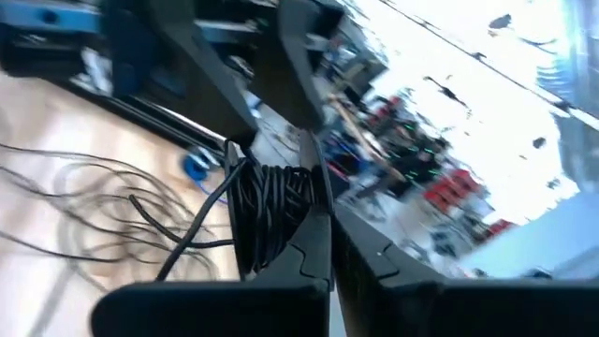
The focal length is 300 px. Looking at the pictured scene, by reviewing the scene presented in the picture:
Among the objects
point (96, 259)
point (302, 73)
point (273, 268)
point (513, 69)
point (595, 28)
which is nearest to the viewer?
point (273, 268)

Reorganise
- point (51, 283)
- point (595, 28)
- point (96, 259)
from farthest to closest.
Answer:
point (595, 28), point (96, 259), point (51, 283)

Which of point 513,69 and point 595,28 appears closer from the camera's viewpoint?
point 595,28

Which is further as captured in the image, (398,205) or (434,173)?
(398,205)

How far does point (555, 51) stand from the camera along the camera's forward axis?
3.088 metres

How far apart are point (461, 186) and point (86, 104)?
4007 mm

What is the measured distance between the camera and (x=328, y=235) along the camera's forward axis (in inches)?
3.02

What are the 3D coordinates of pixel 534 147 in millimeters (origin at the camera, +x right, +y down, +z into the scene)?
(2870, -227, 3623)

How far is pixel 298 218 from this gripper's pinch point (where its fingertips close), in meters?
0.014

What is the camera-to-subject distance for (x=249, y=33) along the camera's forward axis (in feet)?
0.573

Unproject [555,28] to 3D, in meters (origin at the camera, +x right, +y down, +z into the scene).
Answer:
(2.588, -1.384, 3.008)

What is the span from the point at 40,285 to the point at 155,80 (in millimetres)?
300

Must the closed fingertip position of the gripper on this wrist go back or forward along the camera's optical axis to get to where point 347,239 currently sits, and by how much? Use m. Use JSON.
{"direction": "back", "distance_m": 0.033}

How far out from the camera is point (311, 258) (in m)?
0.064

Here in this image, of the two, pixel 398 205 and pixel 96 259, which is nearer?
pixel 96 259

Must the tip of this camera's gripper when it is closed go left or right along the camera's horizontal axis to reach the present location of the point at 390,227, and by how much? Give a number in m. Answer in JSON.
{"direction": "right", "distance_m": 1.192}

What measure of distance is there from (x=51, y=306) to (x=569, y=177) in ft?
15.928

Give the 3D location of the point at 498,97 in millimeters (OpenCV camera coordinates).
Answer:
(2378, -813, 3555)

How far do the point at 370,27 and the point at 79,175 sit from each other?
4107 millimetres

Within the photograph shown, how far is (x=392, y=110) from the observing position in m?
3.677

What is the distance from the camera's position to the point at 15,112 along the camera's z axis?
40.9cm

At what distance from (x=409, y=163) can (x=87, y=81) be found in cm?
350.4

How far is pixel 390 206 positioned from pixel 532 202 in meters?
1.750

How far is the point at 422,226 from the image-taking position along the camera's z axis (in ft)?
12.779

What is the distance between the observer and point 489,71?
11.585 feet

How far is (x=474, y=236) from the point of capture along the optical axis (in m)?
3.809

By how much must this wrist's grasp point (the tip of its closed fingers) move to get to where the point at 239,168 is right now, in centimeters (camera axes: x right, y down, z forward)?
(-3.5, -1.7, 1.5)
